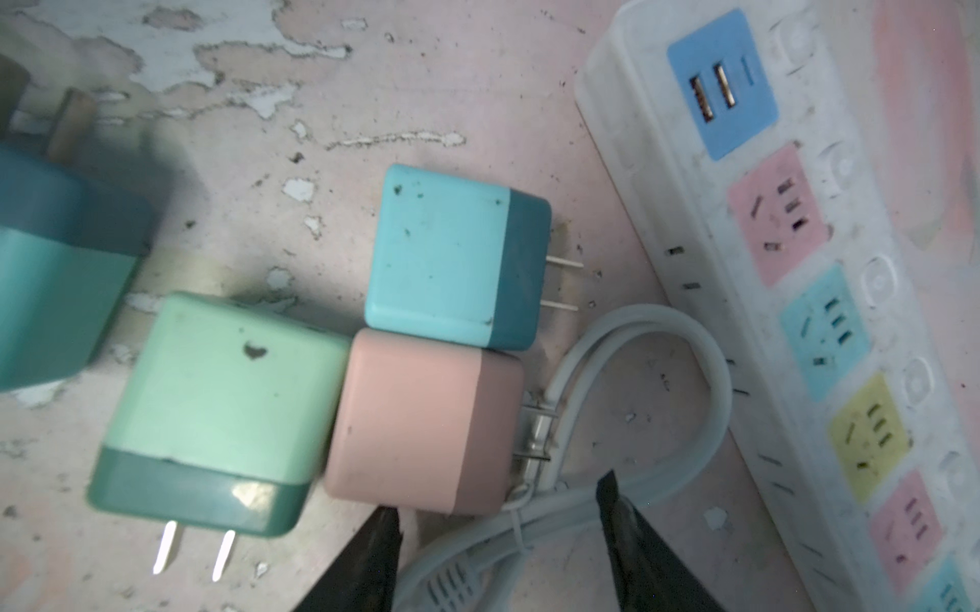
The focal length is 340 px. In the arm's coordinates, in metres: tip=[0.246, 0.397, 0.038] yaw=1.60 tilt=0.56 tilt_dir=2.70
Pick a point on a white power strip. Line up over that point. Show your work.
White power strip: pixel (795, 317)
Spot straight below the gripper: (497, 513)
Error right in the image: about 0.103 m
Error up in the image: about 0.052 m
Image right, in the arm's axes = (cos(yaw), sin(yaw)) = (cos(1.60), sin(1.60)) = (-0.029, 1.000)
Image up, in the arm's axes = (-sin(yaw), cos(yaw)) = (-1.000, -0.029)
Move = error right * image right + error up * image up = 0.103 * (-0.029, 1.000) + 0.052 * (-1.000, -0.029) = (-0.055, 0.101) m
Target = tip + move = (0.246, 0.397) + (-0.055, 0.101) = (0.191, 0.498) m
Length of the move = sqrt((-0.055)^2 + 0.101^2) = 0.115 m
Lined up already (within 0.02 m)? 0.115 >= 0.02, so no
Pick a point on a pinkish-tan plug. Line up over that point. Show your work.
Pinkish-tan plug: pixel (425, 418)
Spot straight below the gripper: (497, 513)
Error right in the image: about -0.020 m
Error up in the image: about 0.026 m
Image right, in the arm's axes = (cos(yaw), sin(yaw)) = (cos(1.60), sin(1.60)) = (-0.029, 1.000)
Image up, in the arm's axes = (-sin(yaw), cos(yaw)) = (-1.000, -0.029)
Move = error right * image right + error up * image up = -0.020 * (-0.029, 1.000) + 0.026 * (-1.000, -0.029) = (-0.025, -0.021) m
Target = tip + move = (0.246, 0.397) + (-0.025, -0.021) = (0.221, 0.376) m
Length of the move = sqrt((-0.025)^2 + (-0.021)^2) = 0.033 m
Lined up already (within 0.02 m)? 0.033 >= 0.02, so no
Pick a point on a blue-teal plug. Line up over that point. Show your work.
Blue-teal plug: pixel (456, 253)
Spot straight below the gripper: (497, 513)
Error right in the image: about -0.012 m
Error up in the image: about 0.065 m
Image right, in the arm's axes = (cos(yaw), sin(yaw)) = (cos(1.60), sin(1.60)) = (-0.029, 1.000)
Image up, in the arm's axes = (-sin(yaw), cos(yaw)) = (-1.000, -0.029)
Move = error right * image right + error up * image up = -0.012 * (-0.029, 1.000) + 0.065 * (-1.000, -0.029) = (-0.065, -0.014) m
Target = tip + move = (0.246, 0.397) + (-0.065, -0.014) = (0.181, 0.383) m
Length of the move = sqrt((-0.065)^2 + (-0.014)^2) = 0.066 m
Lined up already (within 0.02 m)? 0.066 >= 0.02, so no
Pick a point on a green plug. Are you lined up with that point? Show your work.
Green plug: pixel (222, 402)
Spot straight below the gripper: (497, 513)
Error right in the image: about -0.064 m
Error up in the image: about 0.032 m
Image right, in the arm's axes = (cos(yaw), sin(yaw)) = (cos(1.60), sin(1.60)) = (-0.029, 1.000)
Image up, in the arm's axes = (-sin(yaw), cos(yaw)) = (-1.000, -0.029)
Move = error right * image right + error up * image up = -0.064 * (-0.029, 1.000) + 0.032 * (-1.000, -0.029) = (-0.030, -0.065) m
Target = tip + move = (0.246, 0.397) + (-0.030, -0.065) = (0.216, 0.332) m
Length of the move = sqrt((-0.030)^2 + (-0.065)^2) = 0.072 m
Lined up (within 0.02 m)? 0.072 >= 0.02, so no
